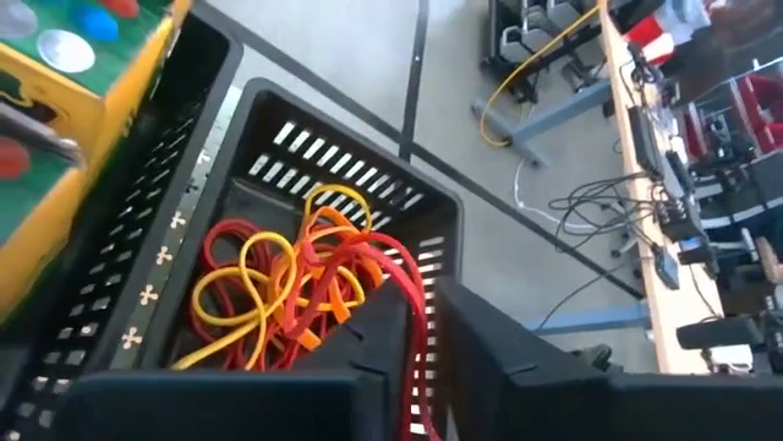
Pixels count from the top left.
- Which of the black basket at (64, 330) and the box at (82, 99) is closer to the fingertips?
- the box
